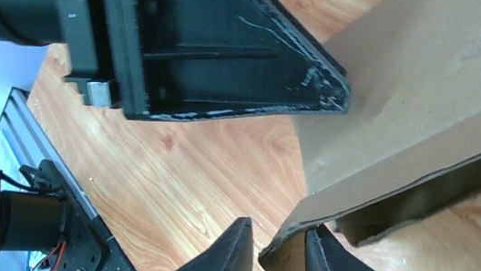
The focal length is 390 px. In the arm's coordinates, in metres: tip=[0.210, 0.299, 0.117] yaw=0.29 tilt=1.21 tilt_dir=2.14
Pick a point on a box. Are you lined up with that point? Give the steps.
Box: pixel (479, 61)
Where the gripper would land, going straight down: (371, 246)
Offset right in the image ≈ 0.076 m
Offset up in the image ≈ 0.065 m
Image right, in the arm's axes = (cos(yaw), sin(yaw)) = (cos(0.29), sin(0.29)) = (0.958, 0.286)
Image up, in the arm's axes = (-sin(yaw), cos(yaw)) = (-0.286, 0.958)
Move = offset right × image right + offset up × image up = 0.076 × (0.958, 0.286) + 0.065 × (-0.286, 0.958) = (0.054, 0.084) m
Goal = tip + move = (0.210, 0.299) + (0.054, 0.084) = (0.264, 0.383) m
Distance to move = √(0.054² + 0.084²) = 0.100 m
Lined up (within 0.02 m)? 0.100 ≥ 0.02, so no
